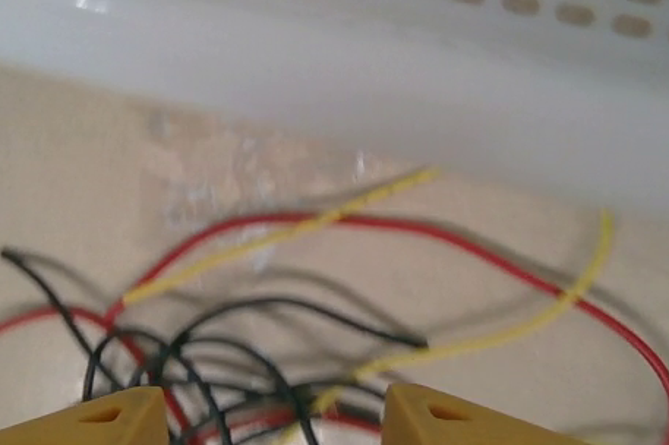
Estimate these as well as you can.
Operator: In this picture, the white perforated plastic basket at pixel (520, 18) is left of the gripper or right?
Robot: right
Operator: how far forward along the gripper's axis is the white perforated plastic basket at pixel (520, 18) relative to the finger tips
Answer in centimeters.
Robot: 11.1 centimeters
